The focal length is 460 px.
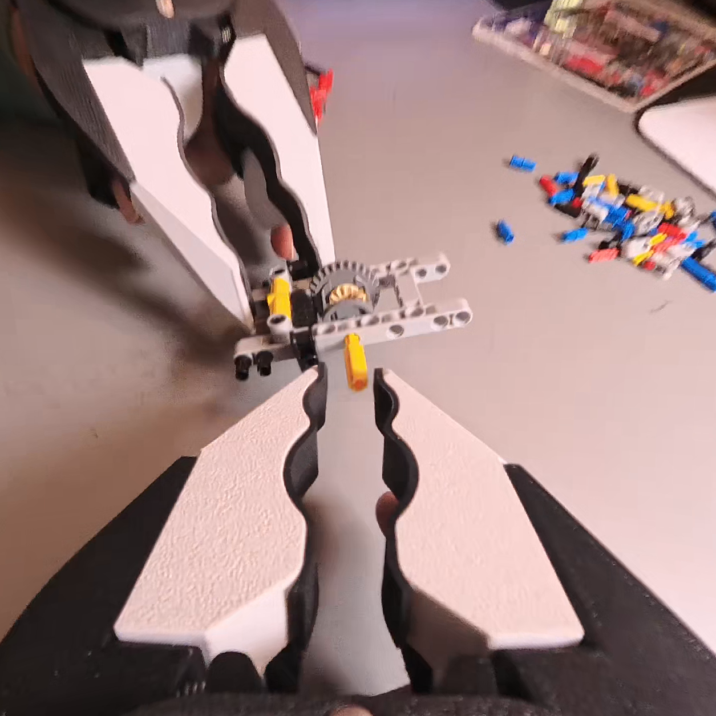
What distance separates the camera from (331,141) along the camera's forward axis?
12.76 inches

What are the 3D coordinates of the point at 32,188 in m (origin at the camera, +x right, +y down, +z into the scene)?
(-0.185, -0.093, 0.273)

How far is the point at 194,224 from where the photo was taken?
0.174 m

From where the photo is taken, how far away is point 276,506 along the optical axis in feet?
0.264

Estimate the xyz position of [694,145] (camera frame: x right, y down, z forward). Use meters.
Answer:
(0.234, -0.144, 0.343)

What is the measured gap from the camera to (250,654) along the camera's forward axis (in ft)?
0.207

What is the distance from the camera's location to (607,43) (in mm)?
450

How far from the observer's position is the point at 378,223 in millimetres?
275

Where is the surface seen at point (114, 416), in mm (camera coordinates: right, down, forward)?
(-100, 25, 186)

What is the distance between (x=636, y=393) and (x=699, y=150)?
0.751ft

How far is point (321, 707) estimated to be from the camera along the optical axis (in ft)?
0.155

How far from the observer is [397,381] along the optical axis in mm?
124

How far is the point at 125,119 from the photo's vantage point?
0.561 ft
